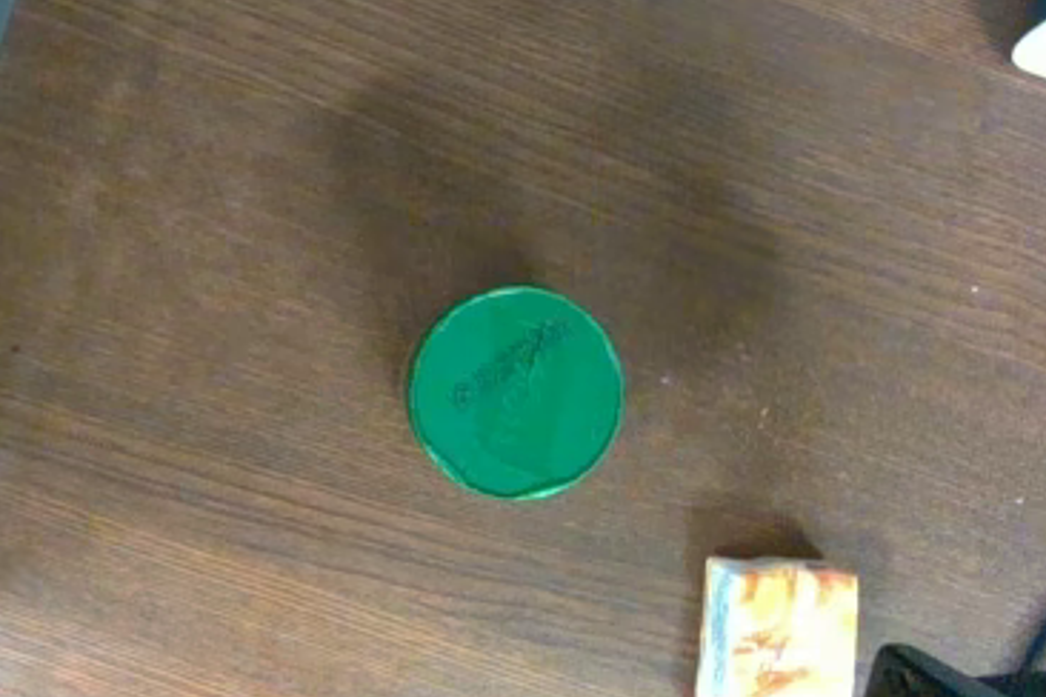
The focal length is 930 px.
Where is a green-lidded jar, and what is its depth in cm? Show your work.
Location: (512, 372)
Opposite edges: (422, 345), (611, 440)
Size in the image = √((611 - 422)² + (440 - 345)²) = 212 px
Actual size ≈ 6.5 cm
Depth = focal length · actual size / size in the image = 930 · 6.5 / 212 = 28.5 cm
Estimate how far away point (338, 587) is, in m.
0.37
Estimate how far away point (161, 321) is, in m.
0.36
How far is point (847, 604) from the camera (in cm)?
35.1
